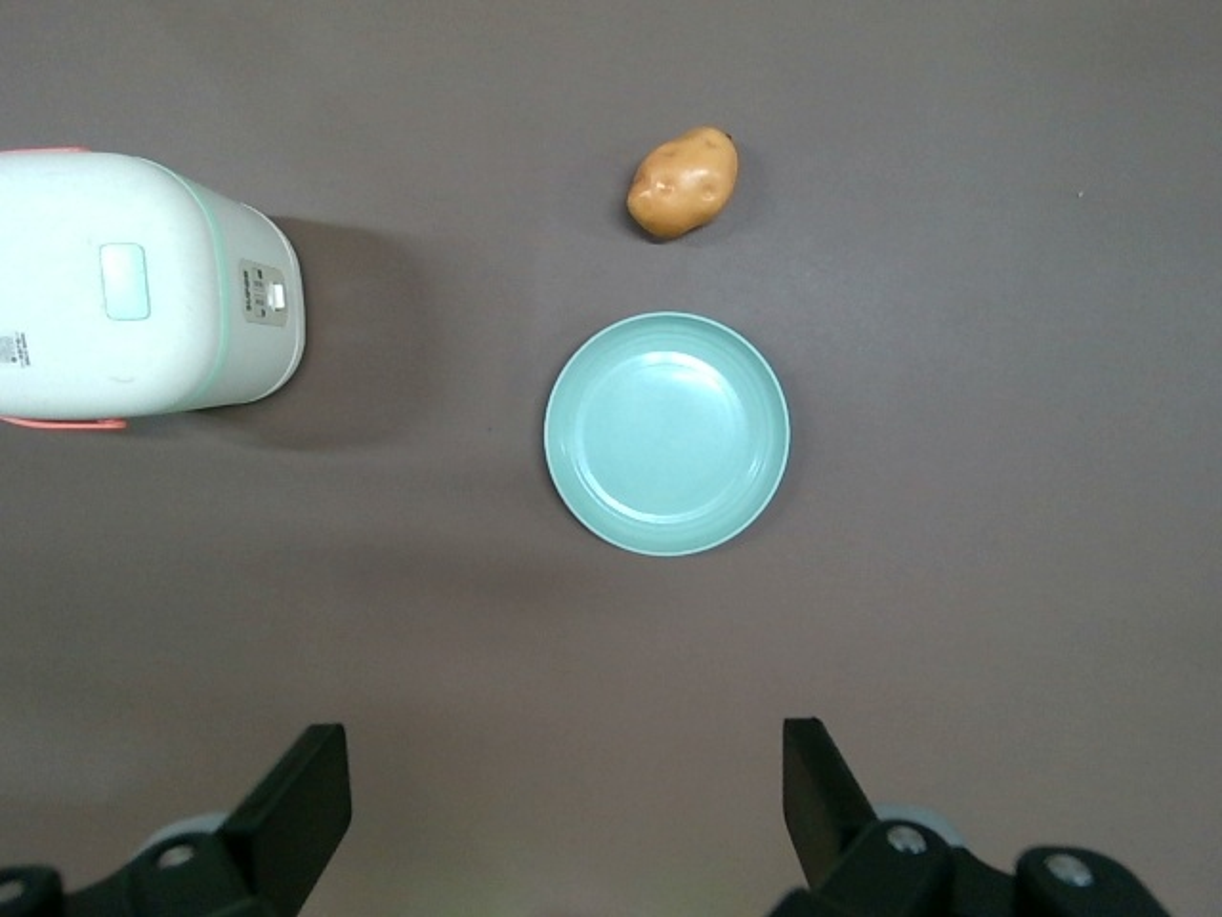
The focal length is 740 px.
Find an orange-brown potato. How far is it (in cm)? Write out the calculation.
Pixel: (686, 186)
Edge pixels: (629, 211), (738, 156)
Apparent size = √((738 - 629)² + (211 - 156)²) = 122 px
Actual size ≈ 9.2 cm
Distance = focal length × actual size / apparent size = 740 × 9.2 / 122 = 55.8 cm
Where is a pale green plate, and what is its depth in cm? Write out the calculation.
Pixel: (667, 432)
Edge pixels: (580, 347), (753, 520)
Apparent size = √((753 - 580)² + (520 - 347)²) = 245 px
Actual size ≈ 20.0 cm
Distance = focal length × actual size / apparent size = 740 × 20.0 / 245 = 60.4 cm
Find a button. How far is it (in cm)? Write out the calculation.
Pixel: (125, 281)
Edge pixels: (122, 244), (127, 320)
Apparent size = √((127 - 122)² + (320 - 244)²) = 76 px
Actual size ≈ 4.5 cm
Distance = focal length × actual size / apparent size = 740 × 4.5 / 76 = 43.8 cm
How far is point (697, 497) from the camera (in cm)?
61.9
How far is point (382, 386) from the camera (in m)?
0.624
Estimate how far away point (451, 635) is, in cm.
65.0
